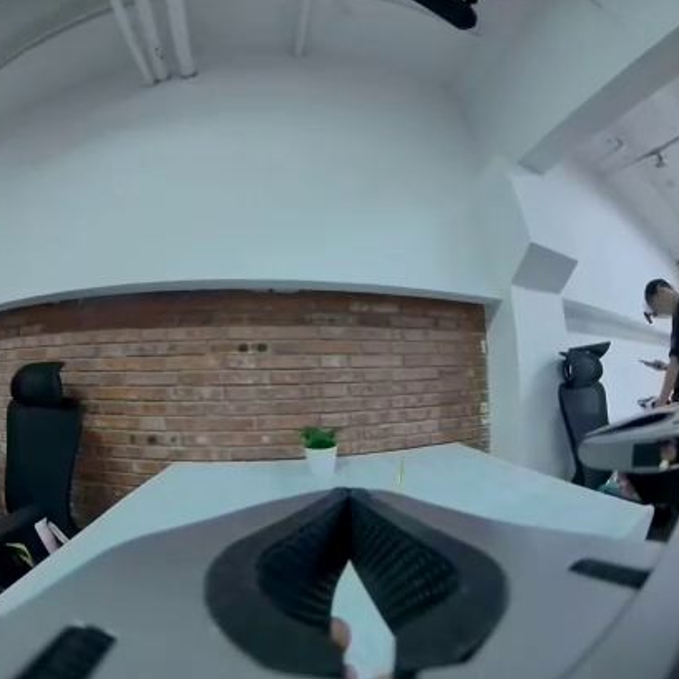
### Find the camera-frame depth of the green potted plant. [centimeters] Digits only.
77.3

